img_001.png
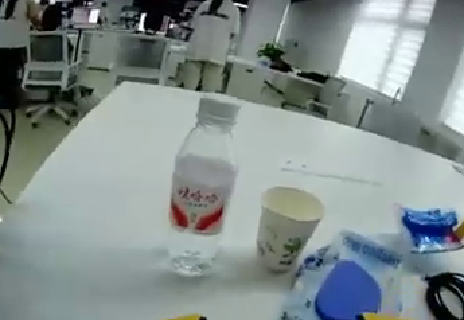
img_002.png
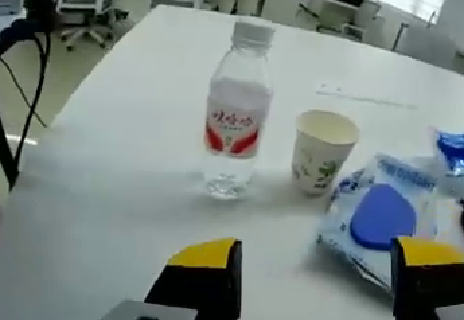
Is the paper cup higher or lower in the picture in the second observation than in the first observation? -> higher
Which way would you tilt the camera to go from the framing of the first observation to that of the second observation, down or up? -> down
